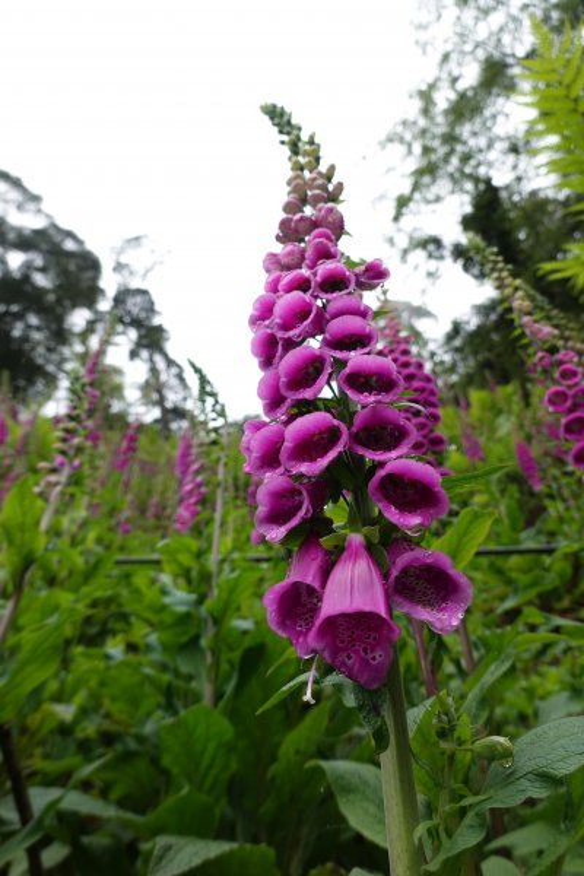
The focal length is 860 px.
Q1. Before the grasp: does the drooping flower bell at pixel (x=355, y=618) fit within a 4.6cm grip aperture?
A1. Yes

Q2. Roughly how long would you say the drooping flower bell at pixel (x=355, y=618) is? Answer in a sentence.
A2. The overall length of the drooping flower bell at pixel (x=355, y=618) works out to 5.1cm.

